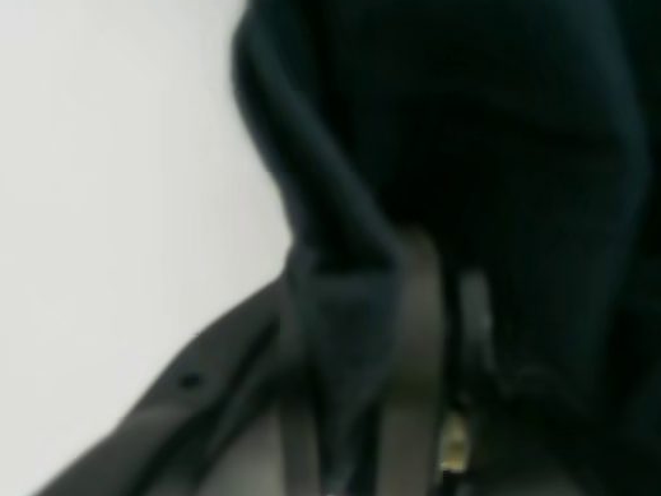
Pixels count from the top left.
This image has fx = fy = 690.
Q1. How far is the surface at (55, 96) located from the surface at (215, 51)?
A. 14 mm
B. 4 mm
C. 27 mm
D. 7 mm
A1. C

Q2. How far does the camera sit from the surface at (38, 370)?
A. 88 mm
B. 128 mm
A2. B

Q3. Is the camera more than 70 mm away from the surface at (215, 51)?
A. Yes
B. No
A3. A

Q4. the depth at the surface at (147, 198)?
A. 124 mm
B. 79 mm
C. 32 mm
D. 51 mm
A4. A

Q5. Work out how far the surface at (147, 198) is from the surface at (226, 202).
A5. 13 mm

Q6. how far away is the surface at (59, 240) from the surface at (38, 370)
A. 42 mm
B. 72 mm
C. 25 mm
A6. C

